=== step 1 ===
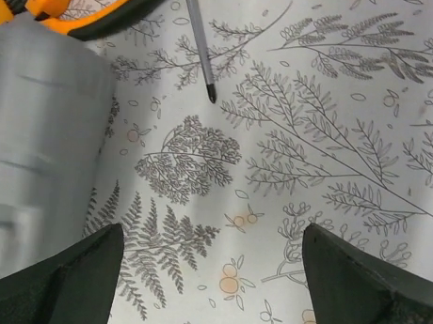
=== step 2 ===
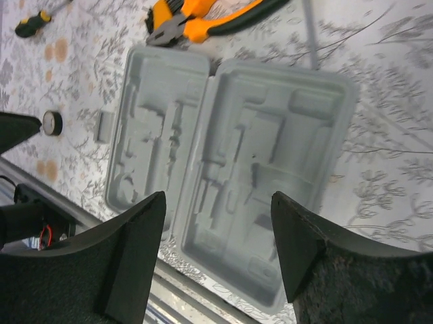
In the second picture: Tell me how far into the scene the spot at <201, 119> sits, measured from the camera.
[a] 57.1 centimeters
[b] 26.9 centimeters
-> b
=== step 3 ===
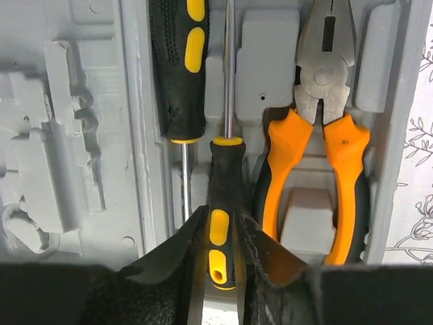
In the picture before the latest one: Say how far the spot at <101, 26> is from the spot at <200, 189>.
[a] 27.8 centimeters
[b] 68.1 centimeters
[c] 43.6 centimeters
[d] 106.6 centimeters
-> a
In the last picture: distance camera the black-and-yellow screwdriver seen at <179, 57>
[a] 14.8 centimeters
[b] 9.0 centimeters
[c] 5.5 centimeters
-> a
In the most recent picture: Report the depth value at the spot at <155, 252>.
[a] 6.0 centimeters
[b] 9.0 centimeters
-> b
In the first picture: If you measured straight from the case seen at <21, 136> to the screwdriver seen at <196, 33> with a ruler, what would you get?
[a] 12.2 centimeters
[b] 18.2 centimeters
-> a
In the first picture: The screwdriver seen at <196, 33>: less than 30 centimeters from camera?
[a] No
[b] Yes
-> b
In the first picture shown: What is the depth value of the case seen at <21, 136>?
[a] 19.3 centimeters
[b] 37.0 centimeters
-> a
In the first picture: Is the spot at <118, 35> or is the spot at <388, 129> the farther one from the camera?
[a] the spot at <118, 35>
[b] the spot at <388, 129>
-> a
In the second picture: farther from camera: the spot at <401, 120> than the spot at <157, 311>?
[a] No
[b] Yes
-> a
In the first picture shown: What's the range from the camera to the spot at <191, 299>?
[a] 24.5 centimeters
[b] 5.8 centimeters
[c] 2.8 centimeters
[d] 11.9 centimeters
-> a
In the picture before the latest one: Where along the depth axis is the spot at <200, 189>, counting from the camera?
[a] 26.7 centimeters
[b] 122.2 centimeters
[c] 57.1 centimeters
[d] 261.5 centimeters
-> a
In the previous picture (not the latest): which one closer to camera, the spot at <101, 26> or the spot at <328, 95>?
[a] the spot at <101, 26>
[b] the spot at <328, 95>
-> b
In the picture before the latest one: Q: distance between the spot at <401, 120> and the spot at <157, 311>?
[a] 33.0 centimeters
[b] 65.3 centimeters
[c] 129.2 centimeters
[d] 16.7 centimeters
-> a
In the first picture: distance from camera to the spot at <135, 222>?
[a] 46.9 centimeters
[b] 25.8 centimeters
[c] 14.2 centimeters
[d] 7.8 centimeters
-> b
